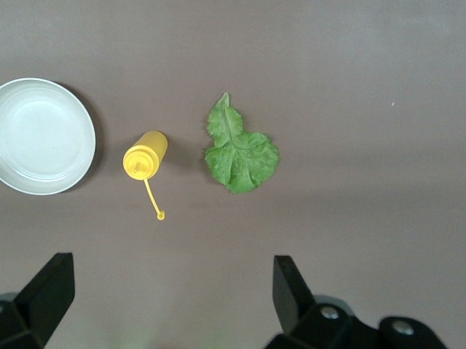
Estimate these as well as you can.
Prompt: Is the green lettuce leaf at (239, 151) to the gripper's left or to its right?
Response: right

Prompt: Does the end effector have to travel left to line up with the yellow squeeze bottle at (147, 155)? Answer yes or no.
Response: yes

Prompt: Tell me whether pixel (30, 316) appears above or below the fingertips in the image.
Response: below

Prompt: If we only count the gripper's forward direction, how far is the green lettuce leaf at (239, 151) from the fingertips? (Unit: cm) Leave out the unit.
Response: 40.9

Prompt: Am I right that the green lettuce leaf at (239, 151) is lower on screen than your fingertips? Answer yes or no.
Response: no

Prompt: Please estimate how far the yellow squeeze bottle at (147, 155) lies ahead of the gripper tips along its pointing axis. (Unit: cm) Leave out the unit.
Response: 27.7

